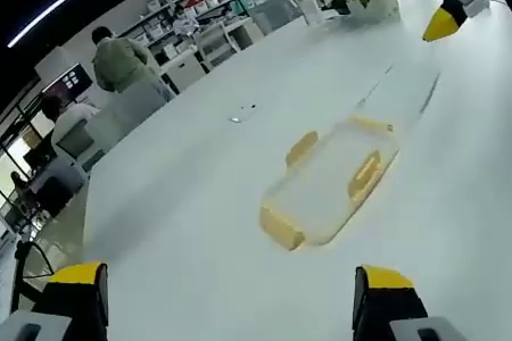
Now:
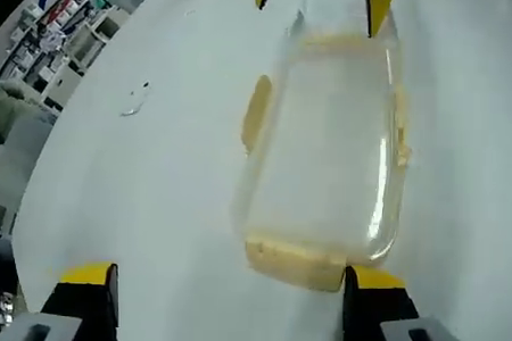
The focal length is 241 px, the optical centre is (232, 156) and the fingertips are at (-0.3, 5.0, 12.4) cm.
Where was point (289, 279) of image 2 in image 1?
[275, 236]
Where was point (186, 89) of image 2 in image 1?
[277, 120]
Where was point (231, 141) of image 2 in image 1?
[284, 159]
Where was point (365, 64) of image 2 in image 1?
[377, 145]
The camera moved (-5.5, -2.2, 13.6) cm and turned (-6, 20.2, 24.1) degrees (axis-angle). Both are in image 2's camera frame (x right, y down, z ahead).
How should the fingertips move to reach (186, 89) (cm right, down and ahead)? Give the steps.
Match in image 1: (277, 120)
Lens distortion: too large to triangulate
Depth by eye ≈ 29.2 cm
Right of the camera ≈ -5.8 cm
Down from the camera ≈ -8.5 cm
From the fingertips = (right, down, depth) − fingertips = (-5.8, -8.5, 29.2) − (-0.3, 5.0, 12.4) = (-5.5, -13.5, 16.8) cm
Between the fingers? no
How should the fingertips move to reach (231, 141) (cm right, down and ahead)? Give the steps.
Match in image 1: (284, 159)
Lens distortion: small
Without the rotation = (284, 159) rotated by (6, -20.2, -24.1) degrees = (192, 131)
Disparity in x = 192 − 231 = -39 px
Pixels from centre = 192 − 232 = -40 px
Depth = (focal length × move right − pixels from centre × move ahead) / disparity = (241 × (-5.5) − (-40) × 13.6) / (-39) = (-1325.5 − (-544)) / (-39) = -781.5 / (-39) = 20.0 cm
Right of the camera = (x − centre x) × depth / focal length = (231 − 232) × 20.0 / 241 = -0.1 cm
Down from the camera = (y − centre y) × depth / focal length = (141 − 156) × 20.0 / 241 = -1.2 cm
From the fingertips = (right, down, depth) − fingertips = (-0.1, -1.2, 20.0) − (-0.3, 5.0, 12.4) = (0.2, -6.2, 7.6) cm
Between the fingers? no
